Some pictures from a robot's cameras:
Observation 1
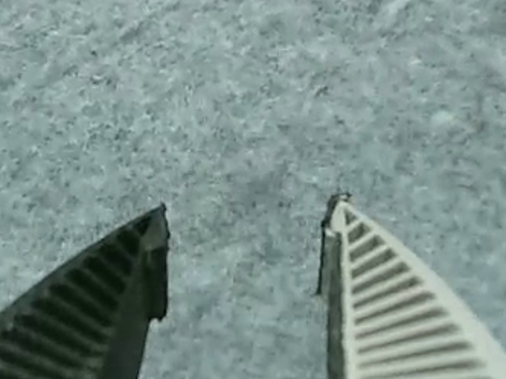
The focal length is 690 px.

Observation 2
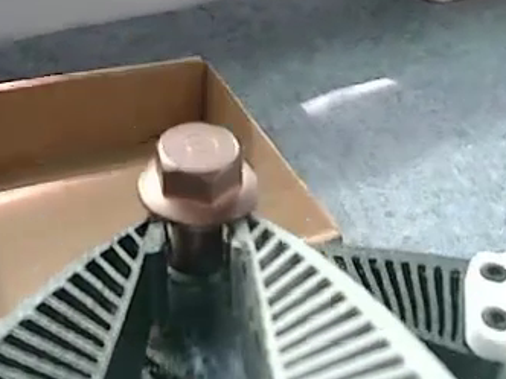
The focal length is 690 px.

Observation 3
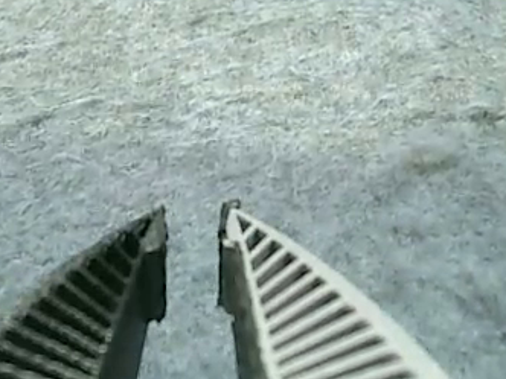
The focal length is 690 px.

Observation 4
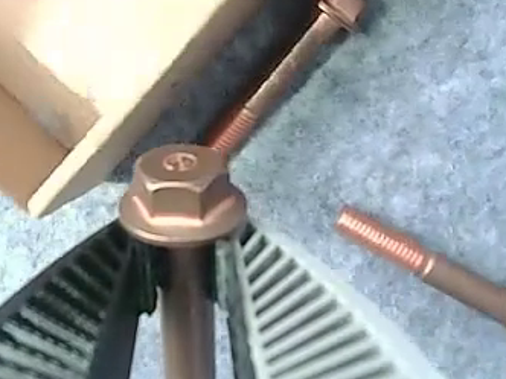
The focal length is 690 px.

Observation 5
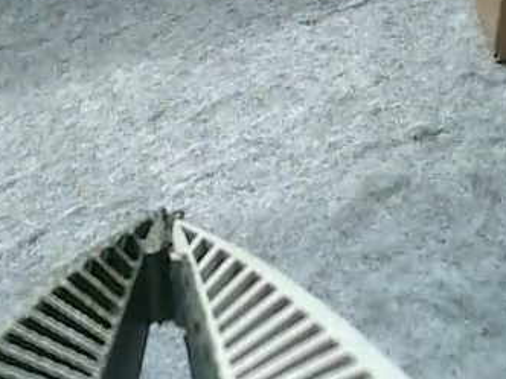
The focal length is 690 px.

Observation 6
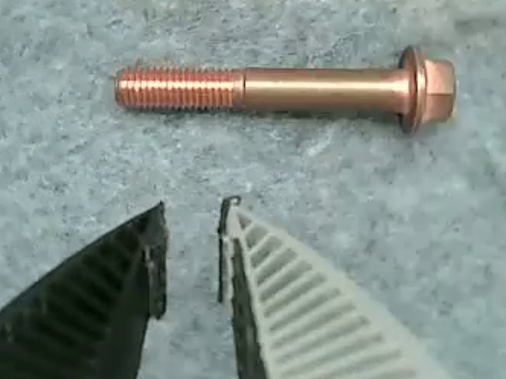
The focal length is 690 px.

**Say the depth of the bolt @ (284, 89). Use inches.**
6.2

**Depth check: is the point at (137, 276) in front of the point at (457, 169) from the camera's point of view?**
Yes.

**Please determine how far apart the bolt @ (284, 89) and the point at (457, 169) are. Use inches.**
1.9

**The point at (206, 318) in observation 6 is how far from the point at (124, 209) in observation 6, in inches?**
1.5

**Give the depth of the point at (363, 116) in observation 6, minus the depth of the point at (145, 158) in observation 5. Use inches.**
-2.7

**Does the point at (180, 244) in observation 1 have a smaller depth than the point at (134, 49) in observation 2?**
Yes.

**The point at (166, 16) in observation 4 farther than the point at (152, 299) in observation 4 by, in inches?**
3.3

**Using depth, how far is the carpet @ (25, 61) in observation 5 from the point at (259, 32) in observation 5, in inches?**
3.8

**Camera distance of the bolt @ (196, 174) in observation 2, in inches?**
4.4

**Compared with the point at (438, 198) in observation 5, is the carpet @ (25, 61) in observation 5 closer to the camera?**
No.

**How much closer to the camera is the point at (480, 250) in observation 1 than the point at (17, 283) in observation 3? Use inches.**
1.4

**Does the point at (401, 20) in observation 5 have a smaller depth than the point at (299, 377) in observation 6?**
No.

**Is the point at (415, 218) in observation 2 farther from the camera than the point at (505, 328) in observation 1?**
Yes.

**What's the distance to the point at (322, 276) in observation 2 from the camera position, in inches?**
4.1

